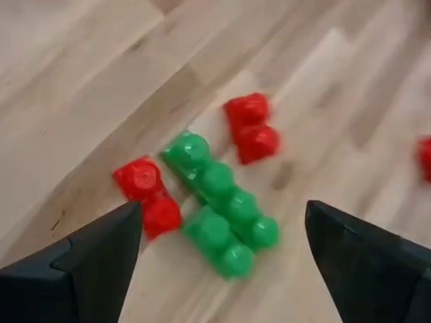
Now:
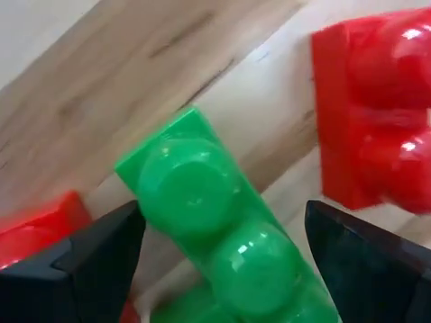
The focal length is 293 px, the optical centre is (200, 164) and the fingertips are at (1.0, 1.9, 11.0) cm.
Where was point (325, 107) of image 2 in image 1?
[233, 128]
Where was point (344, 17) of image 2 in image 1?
[231, 98]
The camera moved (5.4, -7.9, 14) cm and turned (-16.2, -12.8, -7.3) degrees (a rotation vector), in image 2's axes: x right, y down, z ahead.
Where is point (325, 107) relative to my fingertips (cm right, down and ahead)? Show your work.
In image 1: (233, 128)
Lens distortion: small
Without the rotation = (233, 128) rotated by (16.2, 12.8, 7.3) degrees = (319, 43)
Shift in y = 43 - 107 = -64 px
Pixels from centre = 43 - 164 = -121 px
Depth = (focal length * move down - pixels from centre * move ahead) / shift = (293 * (-7.9) - (-121) * 14) / (-64) = (-2314.7 - (-1694)) / (-64) = -620.7 / (-64) = 9.7 cm
Right of the camera = (x - centre x) * depth / focal length = (325 - 200) * 9.7 / 293 = 4.1 cm
Down from the camera = (y - centre y) * depth / focal length = (107 - 164) * 9.7 / 293 = -1.9 cm
From the fingertips = (right, down, depth) - fingertips = (4.1, -1.9, 9.7) - (1.0, 1.9, 11.0) = (3.1, -3.8, -1.3) cm
Between the fingers? no
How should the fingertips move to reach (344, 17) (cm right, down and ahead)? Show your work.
In image 1: (231, 98)
Lens distortion: small, but the shift is too small to rely on once the turn is undone
Estimated depth: about 10.4 cm
Right of the camera = (x - centre x) * depth / focal length = (344 - 200) * 10.4 / 293 = 5.1 cm
Down from the camera = (y - centre y) * depth / focal length = (17 - 164) * 10.4 / 293 = -5.2 cm
From the fingertips = (right, down, depth) - fingertips = (5.1, -5.2, 10.4) - (1.0, 1.9, 11.0) = (4.1, -7.1, -0.6) cm
Between the fingers? no
